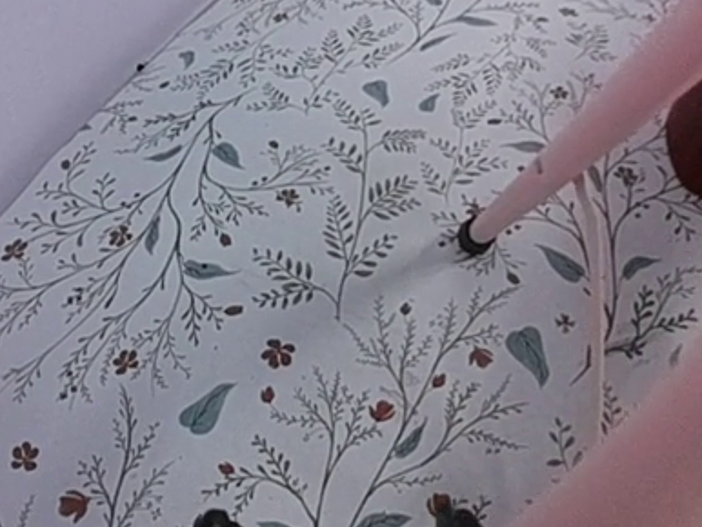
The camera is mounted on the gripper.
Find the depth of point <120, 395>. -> 11.6 in from the camera.
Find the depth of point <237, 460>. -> 10.8 in from the camera.
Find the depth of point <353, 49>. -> 18.5 in from the camera.
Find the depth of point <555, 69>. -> 17.3 in from the camera.
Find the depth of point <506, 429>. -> 10.8 in from the camera.
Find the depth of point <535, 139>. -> 15.5 in from the camera.
